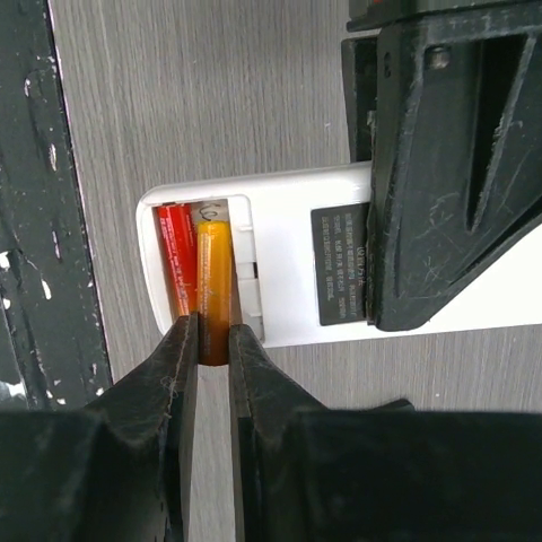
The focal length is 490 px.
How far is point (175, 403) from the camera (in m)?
0.082
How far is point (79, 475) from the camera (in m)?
0.031
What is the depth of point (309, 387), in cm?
41.8
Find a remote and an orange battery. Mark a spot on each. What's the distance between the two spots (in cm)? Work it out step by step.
Remote: pixel (521, 282), depth ≈ 14.0 cm
Orange battery: pixel (216, 282), depth ≈ 13.8 cm
Difference in the image plane ≈ 8.8 cm
Depth difference = 14.0 - 13.8 = 0.2 cm
Distance = √(difference in the image plane² + depth difference²) = √(8.8² + 0.2²) = 8.8 cm
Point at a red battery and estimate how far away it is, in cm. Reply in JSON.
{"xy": [175, 265], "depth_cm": 14.8}
